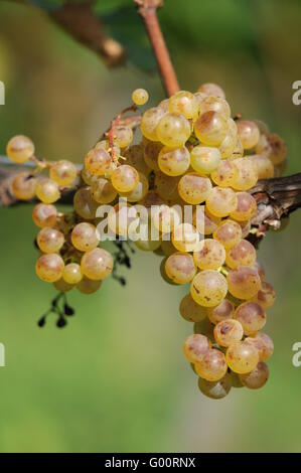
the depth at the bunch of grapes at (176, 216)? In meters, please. I'd say 0.401 m.
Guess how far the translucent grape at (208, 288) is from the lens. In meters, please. Around 0.395 m.
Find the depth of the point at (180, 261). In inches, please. Roughly 15.8 in.
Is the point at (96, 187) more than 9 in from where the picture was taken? Yes.
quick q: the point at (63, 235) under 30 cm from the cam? No.
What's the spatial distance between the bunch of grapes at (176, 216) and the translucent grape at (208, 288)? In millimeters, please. approx 32 mm
